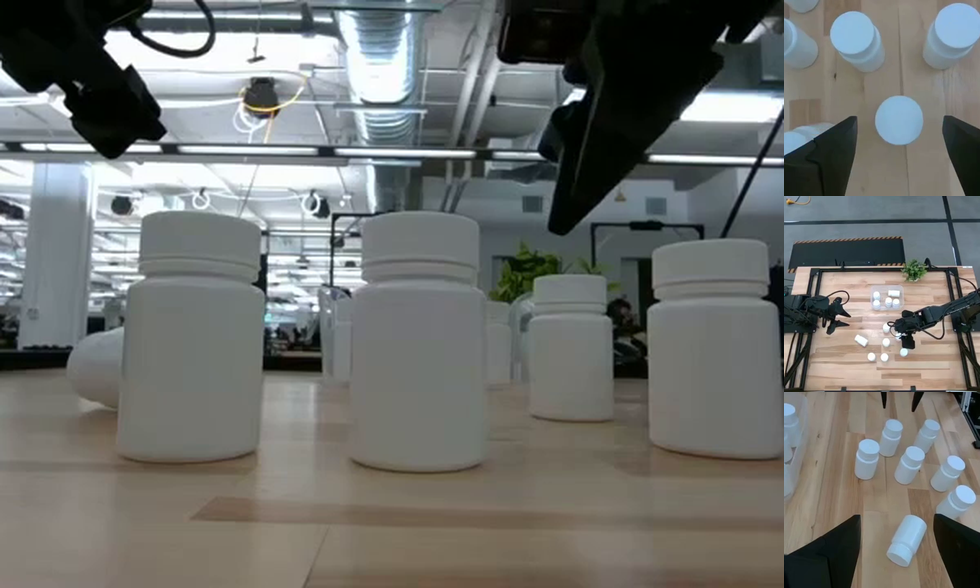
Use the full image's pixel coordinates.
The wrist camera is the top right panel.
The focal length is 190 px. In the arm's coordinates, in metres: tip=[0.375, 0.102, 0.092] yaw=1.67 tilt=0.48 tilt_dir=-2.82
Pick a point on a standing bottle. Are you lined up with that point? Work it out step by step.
Standing bottle: at (898, 119)
Spot straight below the gripper: (901, 119)
Error right in the image ≈ -0.002 m
Error up in the image ≈ 0.000 m
Image right, in the arm's axes = (cos(yaw), sin(yaw)) = (cos(1.67), sin(1.67)) = (-0.099, 0.995)
Image up, in the arm's axes = (-sin(yaw), cos(yaw)) = (-0.995, -0.099)
Move = error right × image right + error up × image up = -0.002 × (-0.099, 0.995) + 0.000 × (-0.995, -0.099) = (0.000, -0.002) m
Target = tip + move = (0.375, 0.102) + (0.000, -0.002) = (0.375, 0.100) m
Distance to move = √(0.000² + (-0.002)²) = 0.002 m
Lined up (within 0.02 m)? 0.002 < 0.02, so yes
